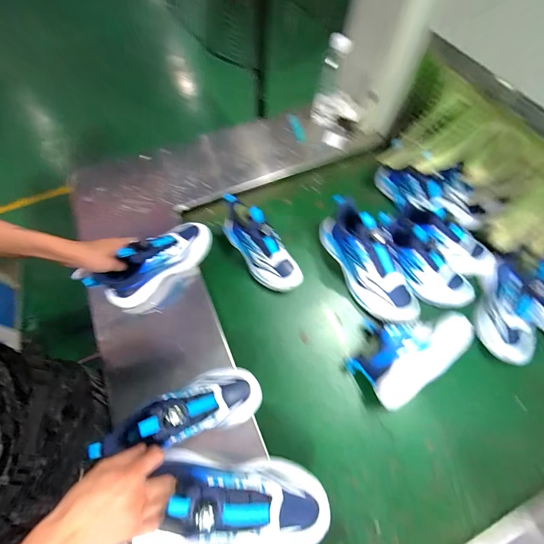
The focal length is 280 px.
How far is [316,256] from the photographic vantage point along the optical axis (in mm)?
678

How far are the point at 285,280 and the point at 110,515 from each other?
1.478 ft

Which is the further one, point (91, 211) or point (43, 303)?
point (43, 303)

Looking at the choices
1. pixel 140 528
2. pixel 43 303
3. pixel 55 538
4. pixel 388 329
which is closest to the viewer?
pixel 55 538

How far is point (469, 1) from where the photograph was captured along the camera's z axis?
63.1cm

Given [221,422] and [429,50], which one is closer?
[221,422]

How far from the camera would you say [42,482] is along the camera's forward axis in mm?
346

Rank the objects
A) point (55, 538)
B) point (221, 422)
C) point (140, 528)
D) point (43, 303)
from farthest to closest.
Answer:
point (43, 303)
point (221, 422)
point (140, 528)
point (55, 538)

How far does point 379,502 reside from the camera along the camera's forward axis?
18.44 inches

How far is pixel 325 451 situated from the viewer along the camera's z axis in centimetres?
49.4

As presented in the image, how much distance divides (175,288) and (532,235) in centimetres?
76.1

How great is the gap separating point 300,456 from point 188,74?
2.60m

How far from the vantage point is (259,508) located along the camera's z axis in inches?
14.46

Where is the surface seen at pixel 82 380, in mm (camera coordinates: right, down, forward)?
(-318, 181, 450)

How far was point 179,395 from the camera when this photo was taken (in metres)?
0.42

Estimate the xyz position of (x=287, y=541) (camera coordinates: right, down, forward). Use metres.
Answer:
(0.021, 0.373, 0.389)

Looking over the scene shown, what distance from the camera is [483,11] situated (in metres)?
0.67

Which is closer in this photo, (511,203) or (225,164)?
(511,203)

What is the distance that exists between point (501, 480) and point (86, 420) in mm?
693

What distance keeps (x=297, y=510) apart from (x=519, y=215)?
67.6 cm

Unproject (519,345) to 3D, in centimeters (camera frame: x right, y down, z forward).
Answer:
(47.3, 14.1, 56.0)

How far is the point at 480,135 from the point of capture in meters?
0.58

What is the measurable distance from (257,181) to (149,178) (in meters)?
0.29
